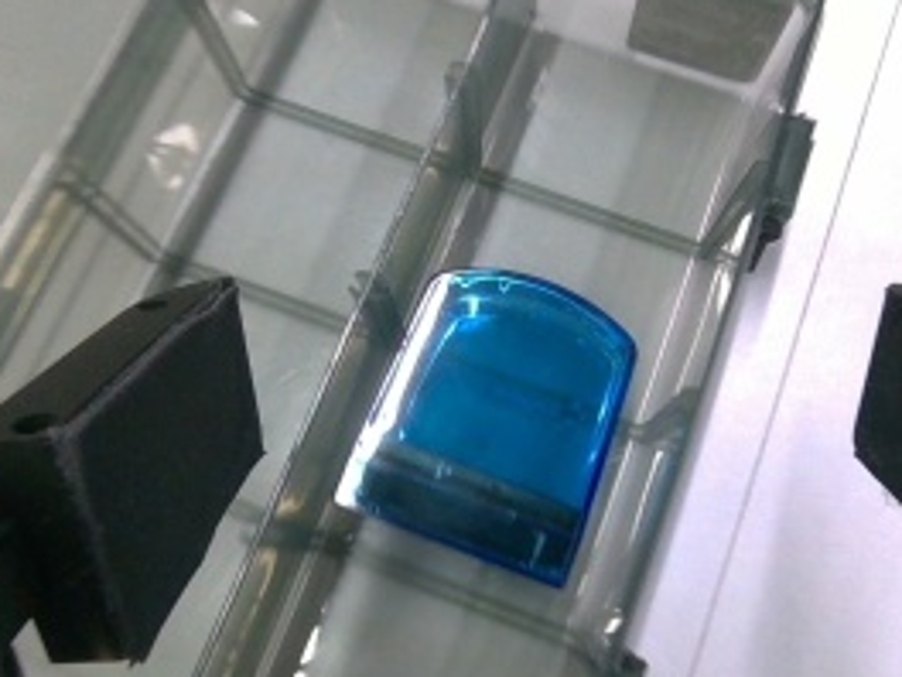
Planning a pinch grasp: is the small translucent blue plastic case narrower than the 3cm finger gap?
No.

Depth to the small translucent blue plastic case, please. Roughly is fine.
15cm.

